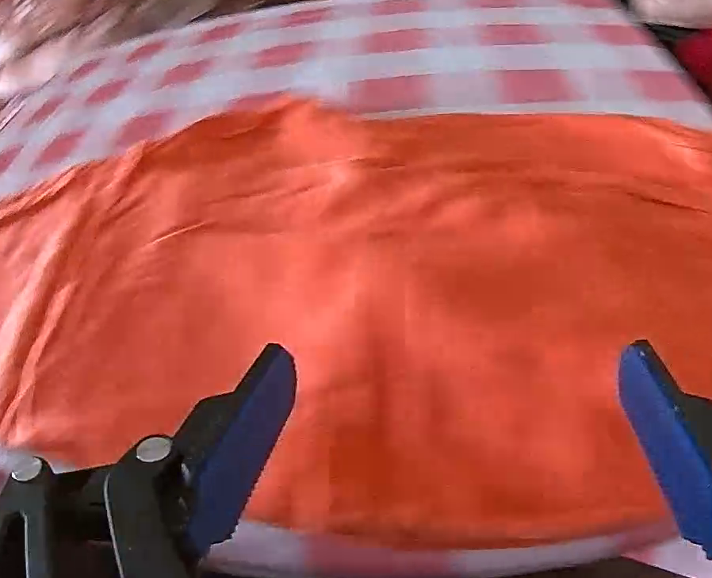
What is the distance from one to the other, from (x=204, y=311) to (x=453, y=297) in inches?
4.62

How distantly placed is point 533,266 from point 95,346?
0.709 ft

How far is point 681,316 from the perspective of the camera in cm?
15.2

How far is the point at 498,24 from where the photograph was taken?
1.386 feet

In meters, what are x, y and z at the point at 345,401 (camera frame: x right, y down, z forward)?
(-0.005, 0.041, 0.177)

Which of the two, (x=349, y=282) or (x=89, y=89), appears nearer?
(x=349, y=282)

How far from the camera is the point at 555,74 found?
34.0 centimetres

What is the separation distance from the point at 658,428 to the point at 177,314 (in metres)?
0.210

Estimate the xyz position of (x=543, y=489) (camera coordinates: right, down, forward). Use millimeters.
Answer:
(56, 66, 139)

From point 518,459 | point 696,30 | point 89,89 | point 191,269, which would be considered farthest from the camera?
point 696,30

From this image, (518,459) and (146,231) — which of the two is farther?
(146,231)

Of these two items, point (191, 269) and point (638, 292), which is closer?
point (638, 292)

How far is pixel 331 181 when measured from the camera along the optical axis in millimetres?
258

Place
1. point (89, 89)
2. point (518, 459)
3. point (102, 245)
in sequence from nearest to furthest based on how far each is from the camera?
point (518, 459) < point (102, 245) < point (89, 89)

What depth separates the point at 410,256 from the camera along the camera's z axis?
0.209m

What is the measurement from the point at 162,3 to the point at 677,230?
5.288 feet

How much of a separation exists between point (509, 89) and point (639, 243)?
20.0 centimetres

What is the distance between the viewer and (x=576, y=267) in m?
0.181

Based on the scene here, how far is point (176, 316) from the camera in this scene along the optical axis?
9.03 inches

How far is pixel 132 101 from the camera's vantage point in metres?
0.447

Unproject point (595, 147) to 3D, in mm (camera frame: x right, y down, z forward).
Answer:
(125, -74, 230)

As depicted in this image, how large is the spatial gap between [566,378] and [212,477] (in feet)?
0.398

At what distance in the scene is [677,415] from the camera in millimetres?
75
